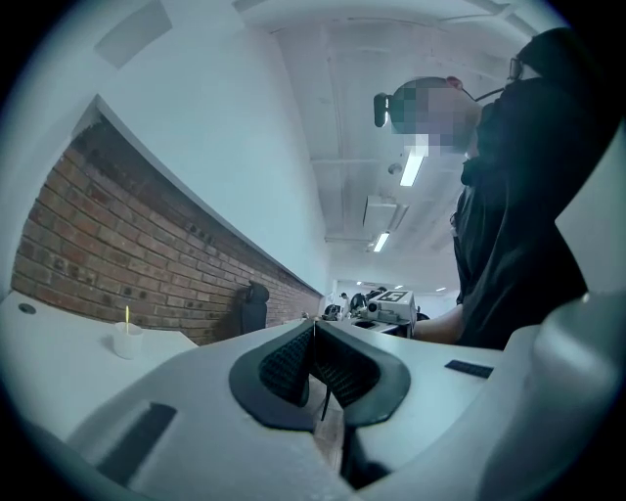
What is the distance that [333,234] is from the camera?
13.515 feet

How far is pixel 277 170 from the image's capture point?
4.132ft

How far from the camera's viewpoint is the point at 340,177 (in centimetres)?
240.2

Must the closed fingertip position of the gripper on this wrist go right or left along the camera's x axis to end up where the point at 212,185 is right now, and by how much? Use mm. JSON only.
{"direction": "left", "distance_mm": 529}

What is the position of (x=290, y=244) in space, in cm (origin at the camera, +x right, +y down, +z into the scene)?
(-25.9, -4.3, 174.5)

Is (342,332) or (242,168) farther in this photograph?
(242,168)

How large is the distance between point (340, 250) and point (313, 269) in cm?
236.9

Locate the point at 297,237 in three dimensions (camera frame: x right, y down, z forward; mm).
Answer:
(-197, -140, 1949)

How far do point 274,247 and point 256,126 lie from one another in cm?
101.3

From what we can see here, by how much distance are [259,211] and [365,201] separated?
7.893 feet

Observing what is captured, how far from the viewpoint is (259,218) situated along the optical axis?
3.611 feet

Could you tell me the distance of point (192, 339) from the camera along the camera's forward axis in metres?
0.666

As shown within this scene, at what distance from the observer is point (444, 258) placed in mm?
4179

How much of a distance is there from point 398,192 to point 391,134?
45.59 inches

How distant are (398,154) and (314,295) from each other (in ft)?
11.421

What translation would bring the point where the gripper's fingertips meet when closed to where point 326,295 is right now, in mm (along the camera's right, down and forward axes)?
(440, 1517, 4646)

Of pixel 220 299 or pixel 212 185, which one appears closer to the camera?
pixel 212 185

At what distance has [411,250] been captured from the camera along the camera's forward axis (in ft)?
14.780

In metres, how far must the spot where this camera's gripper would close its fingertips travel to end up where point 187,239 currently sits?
0.904

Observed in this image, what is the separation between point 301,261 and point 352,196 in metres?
1.668

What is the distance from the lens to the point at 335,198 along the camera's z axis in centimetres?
288.1

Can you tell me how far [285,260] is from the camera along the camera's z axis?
161.3 centimetres

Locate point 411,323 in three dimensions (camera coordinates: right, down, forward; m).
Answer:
(0.192, 0.147, 0.238)

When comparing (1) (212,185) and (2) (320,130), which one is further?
(2) (320,130)

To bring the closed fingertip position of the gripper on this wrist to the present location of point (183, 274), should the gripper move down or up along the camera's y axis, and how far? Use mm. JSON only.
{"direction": "down", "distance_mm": 94}

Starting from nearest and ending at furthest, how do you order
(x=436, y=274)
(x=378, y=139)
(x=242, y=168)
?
(x=242, y=168) < (x=378, y=139) < (x=436, y=274)

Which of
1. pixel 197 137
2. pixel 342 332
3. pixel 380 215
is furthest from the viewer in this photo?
pixel 380 215
